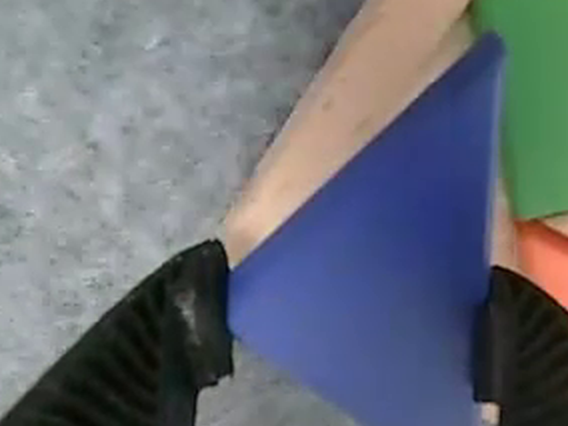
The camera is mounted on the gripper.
Q1. Less than 80 mm between the lens and the spot at [389, 57]? (yes/no)
A1. No

Q2. depth from camera for the spot at [145, 423]
Answer in millimetres. Number only.
A2. 98

Q3. Estimate depth: the spot at [117, 91]. Answer in millimetres. Number only.
A3. 138

